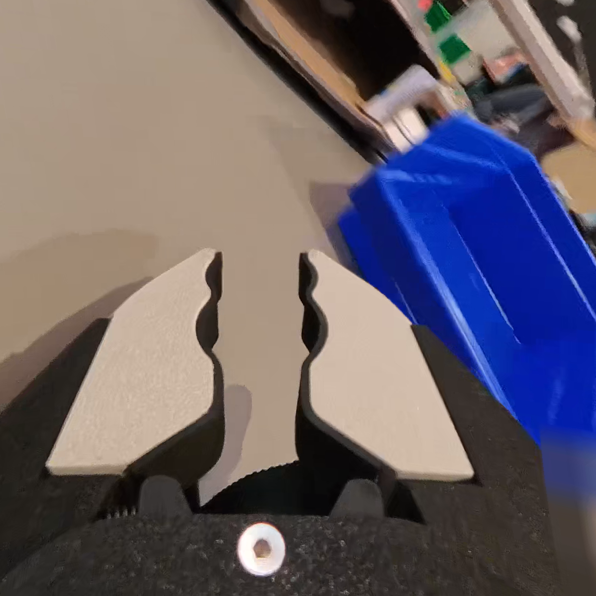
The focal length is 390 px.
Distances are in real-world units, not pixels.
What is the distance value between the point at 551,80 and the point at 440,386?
20.65 inches

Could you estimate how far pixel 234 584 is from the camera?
48 mm

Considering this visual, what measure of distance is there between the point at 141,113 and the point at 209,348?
149 mm

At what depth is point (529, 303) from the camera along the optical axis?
0.462 m

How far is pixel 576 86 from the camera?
443mm

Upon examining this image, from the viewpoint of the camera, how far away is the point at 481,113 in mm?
2050

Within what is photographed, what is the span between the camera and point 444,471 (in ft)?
0.222

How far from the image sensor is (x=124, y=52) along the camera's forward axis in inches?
7.71

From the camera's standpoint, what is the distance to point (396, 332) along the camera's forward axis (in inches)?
3.77

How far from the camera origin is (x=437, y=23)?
1.767 meters

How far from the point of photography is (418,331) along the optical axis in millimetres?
97

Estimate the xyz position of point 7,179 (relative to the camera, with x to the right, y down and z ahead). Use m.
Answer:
(-0.105, -0.043, 0.129)

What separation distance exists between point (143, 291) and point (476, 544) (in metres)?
0.086

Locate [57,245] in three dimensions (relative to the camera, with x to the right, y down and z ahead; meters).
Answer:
(-0.089, -0.020, 0.134)

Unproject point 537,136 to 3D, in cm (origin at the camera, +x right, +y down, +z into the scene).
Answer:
(105.8, -73.0, 181.2)
